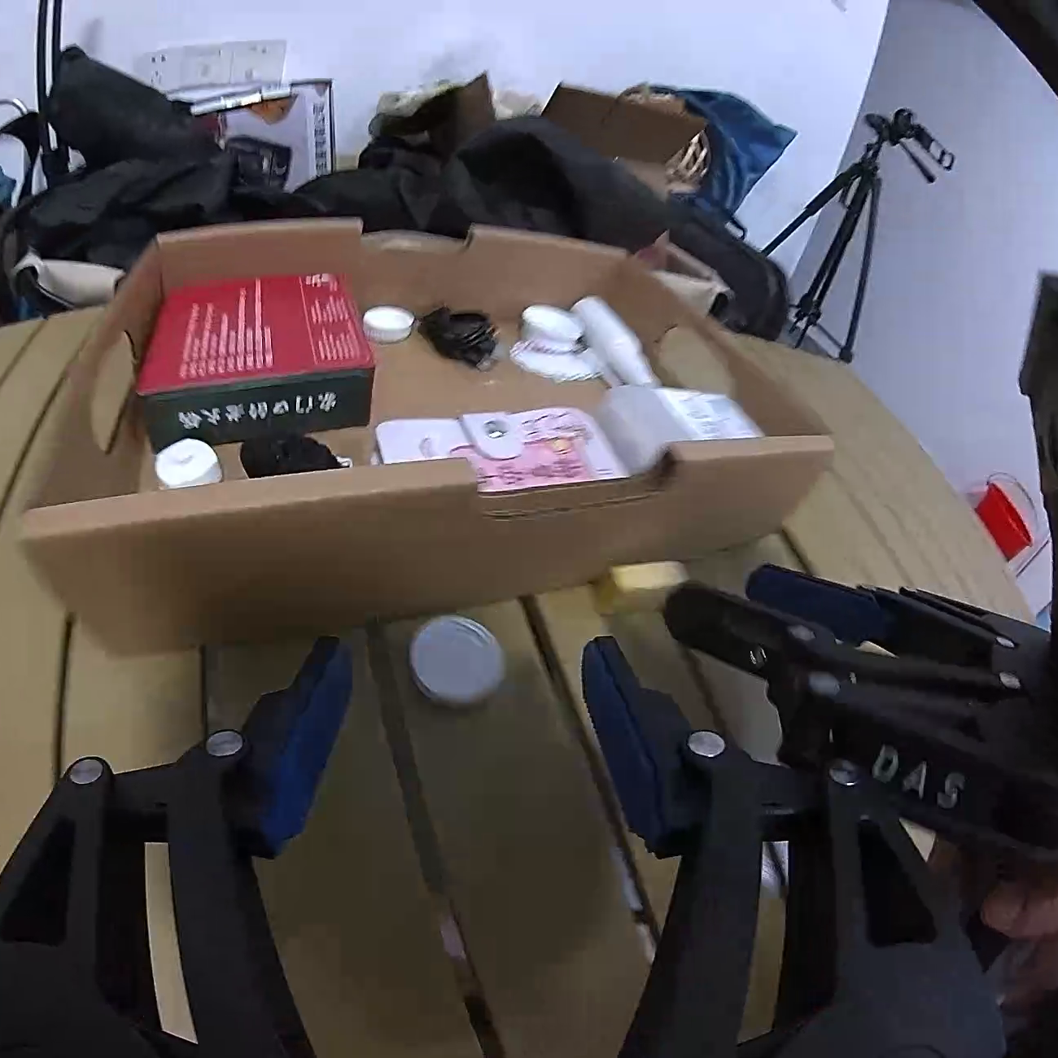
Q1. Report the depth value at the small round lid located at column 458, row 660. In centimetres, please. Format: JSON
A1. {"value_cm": 15.9}

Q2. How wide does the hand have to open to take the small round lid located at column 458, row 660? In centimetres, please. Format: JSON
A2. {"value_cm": 3.2}

